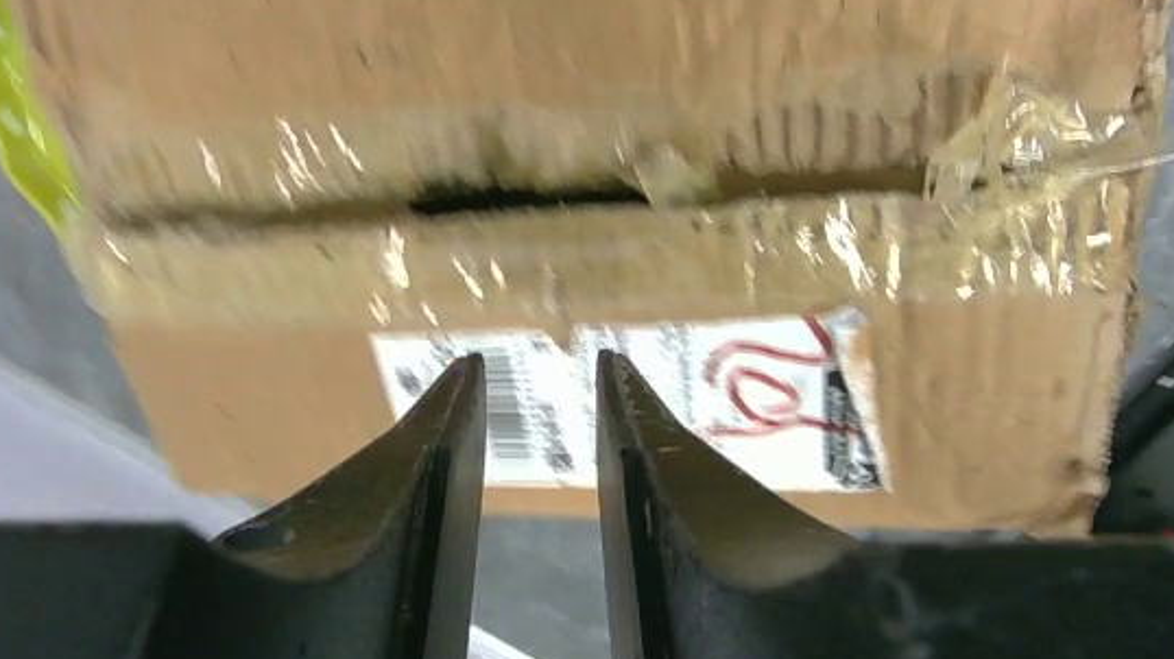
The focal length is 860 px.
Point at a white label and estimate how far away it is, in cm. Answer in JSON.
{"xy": [775, 393], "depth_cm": 20.6}
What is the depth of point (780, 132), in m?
0.182
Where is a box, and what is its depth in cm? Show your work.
Location: (546, 51)
Edge pixels: (64, 130), (1153, 130)
Apparent size = 1153 - 64 = 1089 px
True size: about 25.4 cm
Depth = focal length * true size / apparent size = 860 * 25.4 / 1089 = 20.1 cm
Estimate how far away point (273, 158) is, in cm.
21.3
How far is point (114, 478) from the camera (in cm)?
55.7
